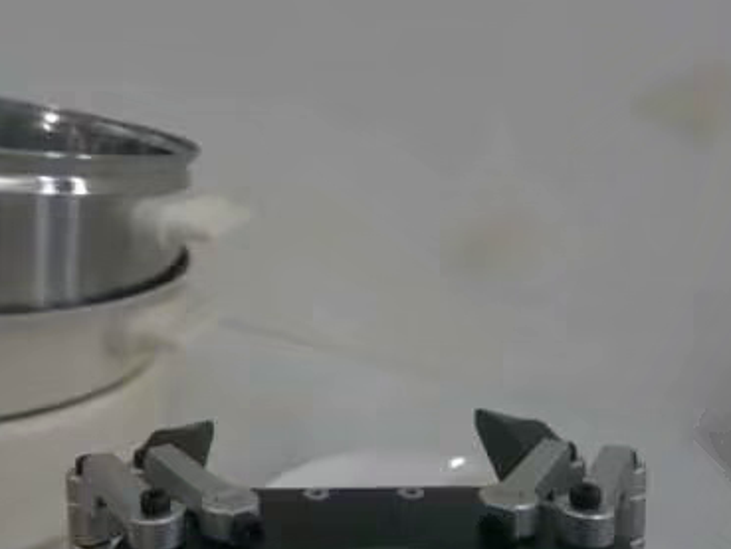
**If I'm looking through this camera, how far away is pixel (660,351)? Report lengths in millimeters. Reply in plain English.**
Seen from the camera, pixel (660,351) lies at a depth of 649mm.

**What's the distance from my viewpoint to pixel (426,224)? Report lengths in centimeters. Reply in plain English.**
The camera is separated from pixel (426,224) by 64.8cm.

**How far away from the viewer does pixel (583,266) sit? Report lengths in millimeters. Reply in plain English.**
The depth of pixel (583,266) is 640mm.

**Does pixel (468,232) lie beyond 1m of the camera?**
No

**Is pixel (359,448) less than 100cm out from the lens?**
Yes

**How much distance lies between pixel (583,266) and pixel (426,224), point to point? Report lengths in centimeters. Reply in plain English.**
The direct distance between pixel (583,266) and pixel (426,224) works out to 15.3cm.

